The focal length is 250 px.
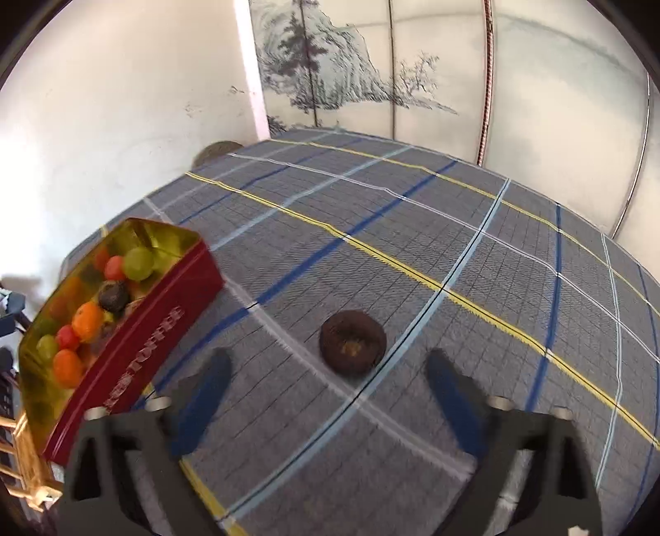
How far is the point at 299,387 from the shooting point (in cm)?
14.4

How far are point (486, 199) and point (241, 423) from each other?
36.9 cm

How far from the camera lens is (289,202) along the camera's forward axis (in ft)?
0.985

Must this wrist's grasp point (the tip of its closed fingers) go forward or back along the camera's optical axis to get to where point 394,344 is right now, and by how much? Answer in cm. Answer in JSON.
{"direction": "forward", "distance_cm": 3.0}

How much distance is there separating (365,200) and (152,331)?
0.257m

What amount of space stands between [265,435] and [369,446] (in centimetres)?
5.9

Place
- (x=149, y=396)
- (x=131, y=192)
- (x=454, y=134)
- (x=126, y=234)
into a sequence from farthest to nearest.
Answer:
(x=131, y=192)
(x=454, y=134)
(x=126, y=234)
(x=149, y=396)

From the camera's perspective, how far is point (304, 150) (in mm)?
452

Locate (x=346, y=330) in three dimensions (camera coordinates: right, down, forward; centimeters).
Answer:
(1.0, 2.8, 14.0)

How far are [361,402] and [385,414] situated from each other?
16 mm

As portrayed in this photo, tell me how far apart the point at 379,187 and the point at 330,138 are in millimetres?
283

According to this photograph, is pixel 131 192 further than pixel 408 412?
Yes

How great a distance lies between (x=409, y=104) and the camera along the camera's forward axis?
783 mm

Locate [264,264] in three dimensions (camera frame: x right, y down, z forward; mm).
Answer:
(-58, -14, 223)

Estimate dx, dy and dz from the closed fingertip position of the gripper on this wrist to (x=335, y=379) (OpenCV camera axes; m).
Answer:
(0.003, 0.024, 0.018)

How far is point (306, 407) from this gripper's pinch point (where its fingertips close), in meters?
0.041

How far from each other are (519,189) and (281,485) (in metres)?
0.482

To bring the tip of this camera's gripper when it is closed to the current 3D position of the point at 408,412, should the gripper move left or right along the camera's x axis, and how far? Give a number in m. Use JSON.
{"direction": "right", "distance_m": 0.045}

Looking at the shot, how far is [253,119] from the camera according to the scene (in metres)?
1.491

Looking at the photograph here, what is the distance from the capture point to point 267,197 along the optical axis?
316 mm

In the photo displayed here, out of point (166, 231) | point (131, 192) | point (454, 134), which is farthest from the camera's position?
point (131, 192)

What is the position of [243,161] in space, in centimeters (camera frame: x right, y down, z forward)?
(-17.0, -23.9, 45.0)

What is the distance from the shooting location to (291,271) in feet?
0.705

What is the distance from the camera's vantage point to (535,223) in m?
0.247

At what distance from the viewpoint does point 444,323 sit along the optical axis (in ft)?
0.546

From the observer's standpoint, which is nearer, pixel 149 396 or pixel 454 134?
pixel 149 396

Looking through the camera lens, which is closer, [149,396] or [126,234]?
[149,396]
